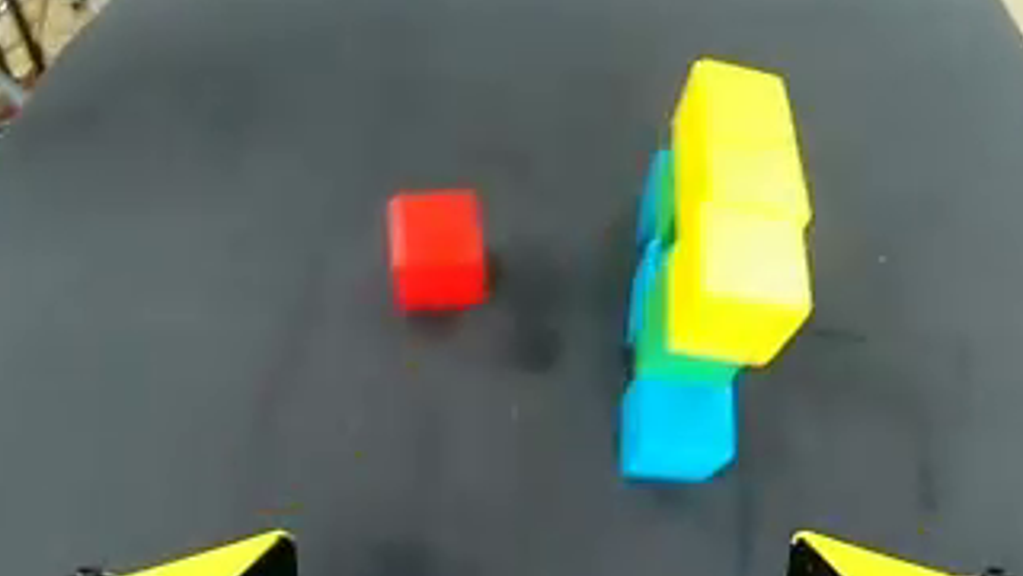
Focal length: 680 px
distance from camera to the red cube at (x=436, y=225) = 0.231 metres.
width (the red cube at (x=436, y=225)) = 0.033 metres.
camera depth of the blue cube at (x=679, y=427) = 0.206 metres.
